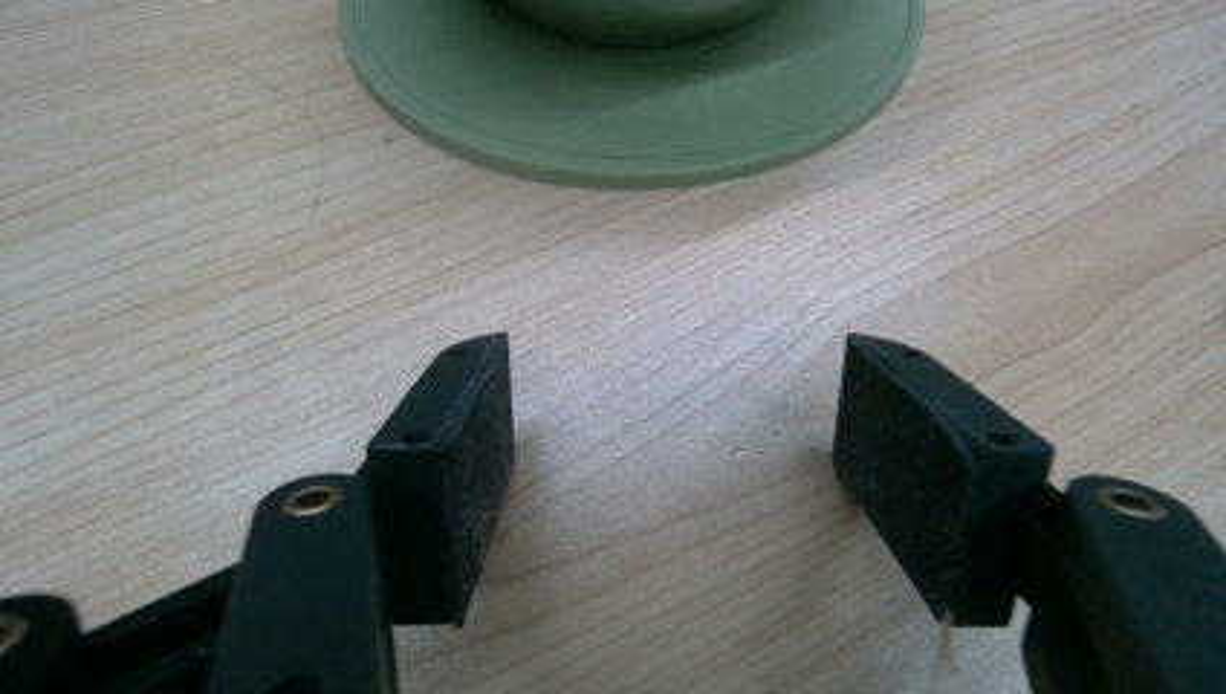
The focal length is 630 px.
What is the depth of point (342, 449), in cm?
10.9
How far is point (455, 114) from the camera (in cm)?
14.7
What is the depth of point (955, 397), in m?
0.074
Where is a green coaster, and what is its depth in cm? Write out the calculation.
Location: (559, 108)
Edge pixels: (374, 93), (892, 93)
Size in the image = 892 - 374 = 518 px
Real size ≈ 12.6 cm
Distance = focal length * real size / size in the image = 630 * 12.6 / 518 = 15.3 cm
